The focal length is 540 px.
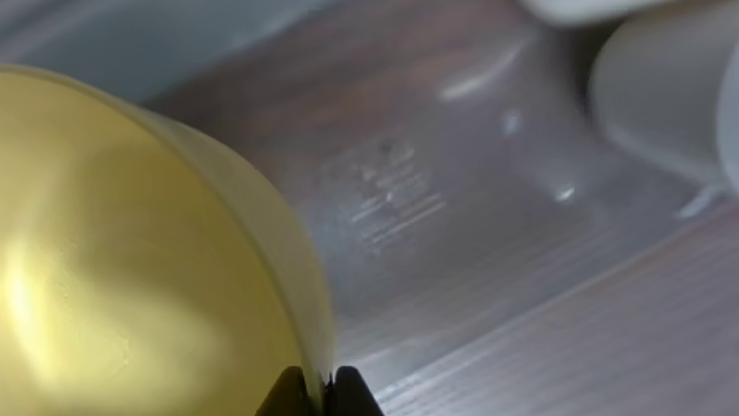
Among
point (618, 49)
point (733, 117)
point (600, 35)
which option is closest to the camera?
point (733, 117)

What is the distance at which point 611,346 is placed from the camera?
0.252 meters

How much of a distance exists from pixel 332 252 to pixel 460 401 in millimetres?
88

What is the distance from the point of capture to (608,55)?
0.224 m

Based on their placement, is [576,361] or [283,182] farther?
[576,361]

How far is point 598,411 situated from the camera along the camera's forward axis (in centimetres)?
25.3

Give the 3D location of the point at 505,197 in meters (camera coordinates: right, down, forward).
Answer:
(0.057, -0.005, 0.240)

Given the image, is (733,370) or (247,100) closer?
(247,100)

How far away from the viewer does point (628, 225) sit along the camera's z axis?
0.249 m

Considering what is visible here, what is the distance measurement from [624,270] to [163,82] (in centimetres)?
21.5

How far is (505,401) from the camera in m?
0.247

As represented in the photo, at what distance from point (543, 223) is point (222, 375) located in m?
0.168

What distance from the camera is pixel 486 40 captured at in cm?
23.5

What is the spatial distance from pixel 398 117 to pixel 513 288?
0.090m

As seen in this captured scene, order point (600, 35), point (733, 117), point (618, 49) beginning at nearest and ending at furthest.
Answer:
point (733, 117)
point (618, 49)
point (600, 35)

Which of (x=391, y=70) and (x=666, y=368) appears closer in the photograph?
(x=391, y=70)

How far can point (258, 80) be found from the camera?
0.731 ft

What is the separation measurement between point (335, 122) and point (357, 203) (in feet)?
0.117

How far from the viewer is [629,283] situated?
25.1cm

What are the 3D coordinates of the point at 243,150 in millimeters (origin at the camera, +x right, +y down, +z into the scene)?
(-53, -24, 223)

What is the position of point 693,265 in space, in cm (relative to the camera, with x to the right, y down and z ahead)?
(14.2, 2.5, 25.4)

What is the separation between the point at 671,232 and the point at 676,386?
70 mm

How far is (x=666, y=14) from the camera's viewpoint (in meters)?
0.196
